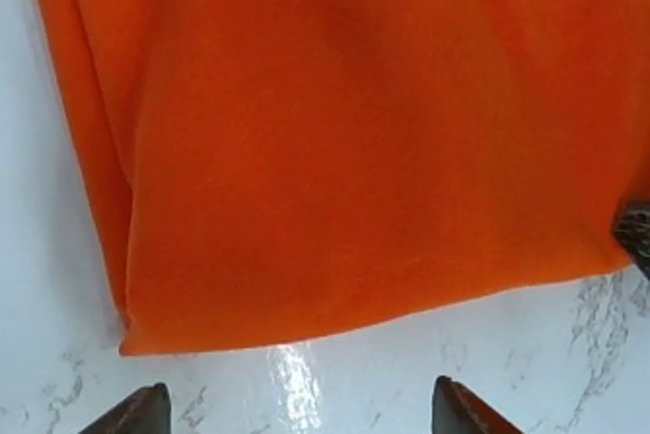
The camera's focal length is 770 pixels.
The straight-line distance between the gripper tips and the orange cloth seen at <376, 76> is 0.09 meters.
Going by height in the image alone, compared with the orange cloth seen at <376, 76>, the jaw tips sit lower.
